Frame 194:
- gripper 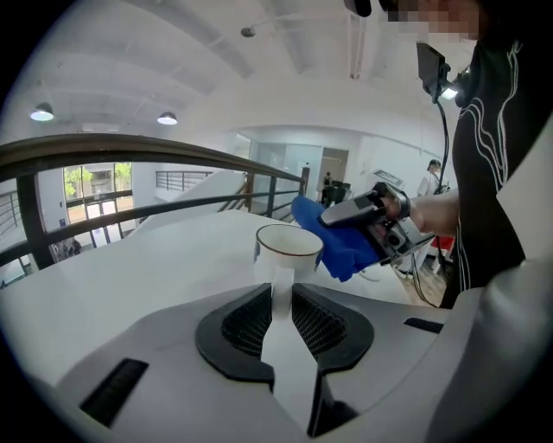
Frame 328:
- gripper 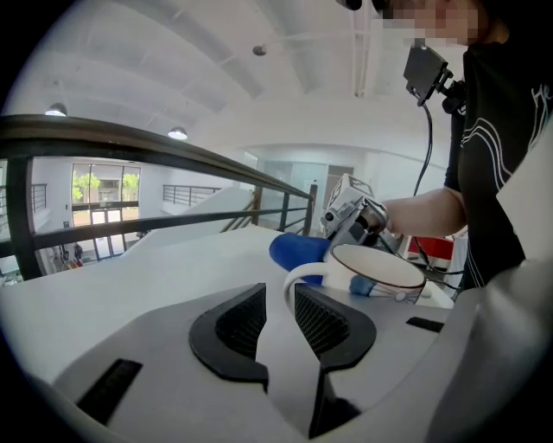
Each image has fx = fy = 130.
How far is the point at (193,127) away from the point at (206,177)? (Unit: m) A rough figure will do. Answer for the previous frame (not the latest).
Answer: 3.2
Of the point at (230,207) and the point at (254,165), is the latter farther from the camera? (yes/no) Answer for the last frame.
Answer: yes
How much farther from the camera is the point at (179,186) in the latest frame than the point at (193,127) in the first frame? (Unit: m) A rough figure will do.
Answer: 1.3
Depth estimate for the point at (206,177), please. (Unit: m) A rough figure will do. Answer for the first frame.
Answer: 2.2
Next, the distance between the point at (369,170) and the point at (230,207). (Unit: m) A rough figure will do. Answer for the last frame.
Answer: 3.6
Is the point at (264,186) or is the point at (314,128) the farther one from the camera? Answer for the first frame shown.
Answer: point at (264,186)
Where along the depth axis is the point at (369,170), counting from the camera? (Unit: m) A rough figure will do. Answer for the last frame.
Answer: 3.0
